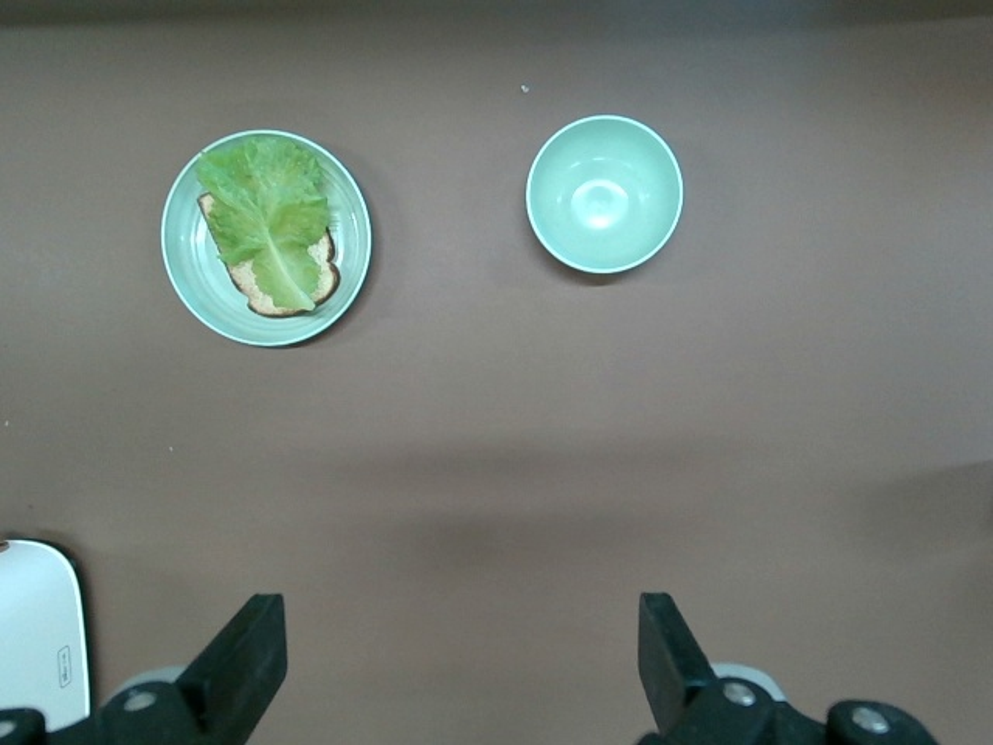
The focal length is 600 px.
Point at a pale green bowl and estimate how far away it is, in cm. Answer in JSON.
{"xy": [605, 182], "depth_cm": 55.7}
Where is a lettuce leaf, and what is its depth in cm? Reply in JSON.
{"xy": [270, 213], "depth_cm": 54.6}
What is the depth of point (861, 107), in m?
0.555
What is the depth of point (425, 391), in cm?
58.9
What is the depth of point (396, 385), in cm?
59.0
